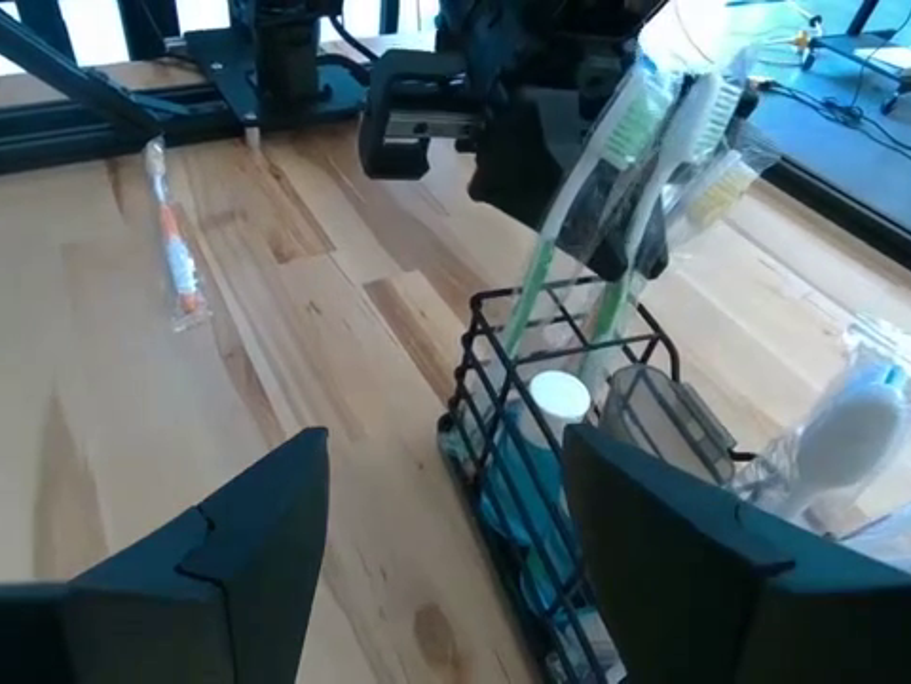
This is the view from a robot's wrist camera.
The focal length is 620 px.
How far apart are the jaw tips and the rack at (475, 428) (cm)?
17.7
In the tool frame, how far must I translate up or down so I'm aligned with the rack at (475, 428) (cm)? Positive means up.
-8.2
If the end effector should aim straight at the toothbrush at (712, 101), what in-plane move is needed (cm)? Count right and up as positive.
8.6, 5.9
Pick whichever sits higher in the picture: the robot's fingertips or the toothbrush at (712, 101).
the toothbrush at (712, 101)
